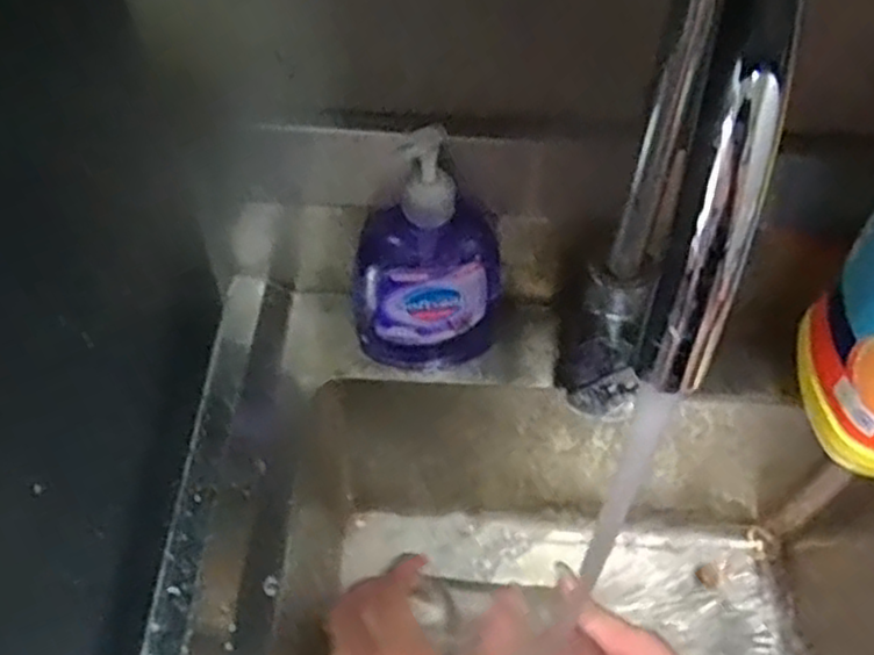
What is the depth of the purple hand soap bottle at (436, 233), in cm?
54.5
